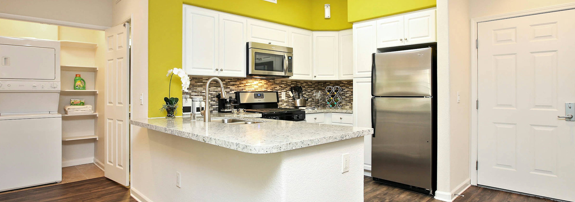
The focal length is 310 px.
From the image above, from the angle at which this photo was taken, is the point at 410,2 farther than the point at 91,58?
No

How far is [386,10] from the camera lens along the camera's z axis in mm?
3538

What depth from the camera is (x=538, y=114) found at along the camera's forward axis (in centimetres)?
303

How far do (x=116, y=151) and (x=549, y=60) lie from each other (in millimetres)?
4645

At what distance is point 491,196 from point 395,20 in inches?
83.0

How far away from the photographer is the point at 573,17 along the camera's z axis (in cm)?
284

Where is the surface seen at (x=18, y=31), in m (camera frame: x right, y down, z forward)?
(-3.56, -0.92, 4.07)

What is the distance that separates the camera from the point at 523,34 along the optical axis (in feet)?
10.2

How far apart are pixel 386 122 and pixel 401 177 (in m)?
0.61

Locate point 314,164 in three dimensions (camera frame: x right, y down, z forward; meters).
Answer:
(0.14, 0.33, 1.60)

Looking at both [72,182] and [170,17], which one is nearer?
[170,17]

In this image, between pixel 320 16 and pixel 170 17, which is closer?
pixel 170 17

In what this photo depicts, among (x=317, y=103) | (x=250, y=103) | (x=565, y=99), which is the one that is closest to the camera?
(x=565, y=99)

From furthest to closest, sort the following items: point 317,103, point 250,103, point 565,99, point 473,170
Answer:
point 317,103 → point 250,103 → point 473,170 → point 565,99

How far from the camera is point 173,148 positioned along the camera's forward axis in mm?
2341

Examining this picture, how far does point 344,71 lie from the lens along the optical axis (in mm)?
4437

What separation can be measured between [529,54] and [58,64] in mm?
5277

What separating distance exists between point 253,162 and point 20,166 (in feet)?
11.0

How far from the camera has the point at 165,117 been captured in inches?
115

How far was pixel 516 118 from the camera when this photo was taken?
3162 millimetres

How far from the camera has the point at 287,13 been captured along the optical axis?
13.8 feet

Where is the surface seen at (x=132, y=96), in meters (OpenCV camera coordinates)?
(-1.56, -0.04, 3.08)

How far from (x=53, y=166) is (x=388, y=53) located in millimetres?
4084
